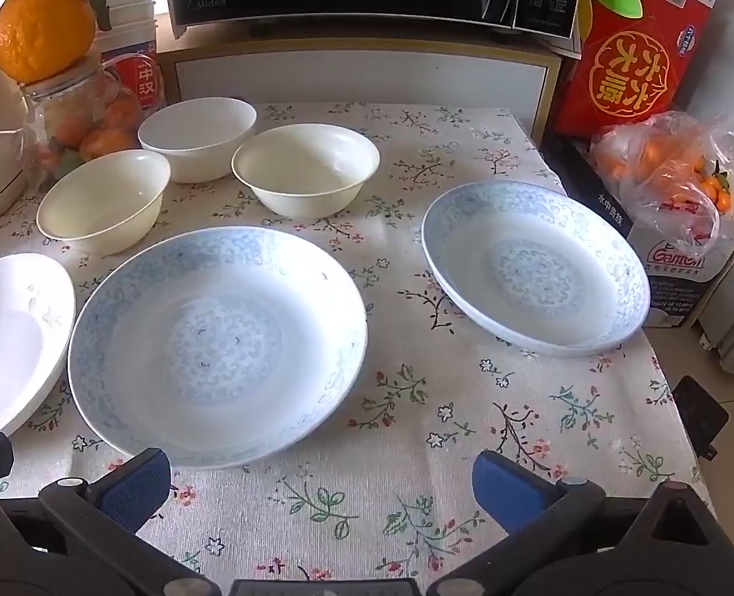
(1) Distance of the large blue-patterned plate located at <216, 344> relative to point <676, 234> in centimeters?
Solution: 47
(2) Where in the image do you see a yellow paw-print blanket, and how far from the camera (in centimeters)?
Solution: Not in this picture
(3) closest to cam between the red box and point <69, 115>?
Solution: point <69, 115>
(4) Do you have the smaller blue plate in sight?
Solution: Yes
